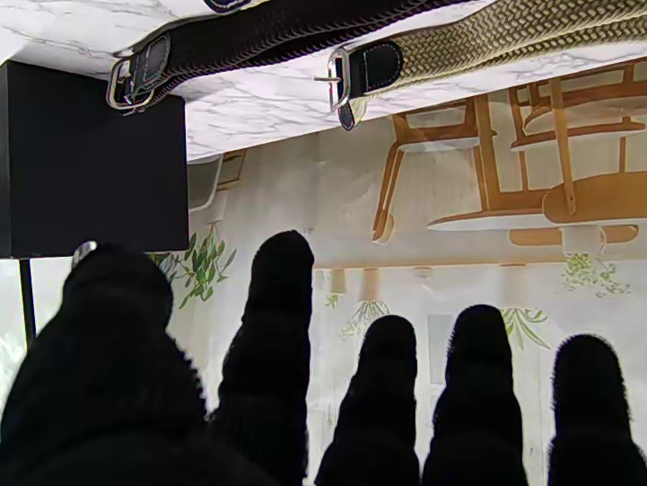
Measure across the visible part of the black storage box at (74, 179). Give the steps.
True size ≈ 13.5 cm
Edges: (71, 74), (77, 245)
Size in the image = √((77 − 71)² + (245 − 74)²) = 171 px
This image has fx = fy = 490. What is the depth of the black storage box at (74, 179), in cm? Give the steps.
Depth = focal length × true size ÷ size in the image = 490 × 13.5 ÷ 171 = 38.7 cm
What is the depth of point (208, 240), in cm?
94.8
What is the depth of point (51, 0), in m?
0.275
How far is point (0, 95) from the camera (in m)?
0.363
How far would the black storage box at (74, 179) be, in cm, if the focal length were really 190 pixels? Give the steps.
Depth = focal length × true size ÷ size in the image = 190 × 13.5 ÷ 171 = 15.0 cm
